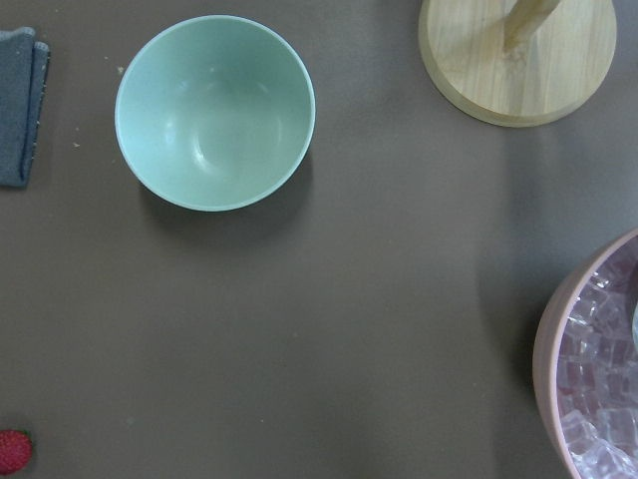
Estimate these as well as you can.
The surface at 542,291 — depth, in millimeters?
Roughly 344 millimeters.
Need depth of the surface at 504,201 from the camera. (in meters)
0.352 meters or so.
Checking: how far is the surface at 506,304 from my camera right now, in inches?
13.5 inches from the camera.
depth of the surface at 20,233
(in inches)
14.3 inches, roughly.
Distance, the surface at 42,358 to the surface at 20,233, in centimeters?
About 10.0 centimeters, straight-line.
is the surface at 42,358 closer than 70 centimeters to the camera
Yes
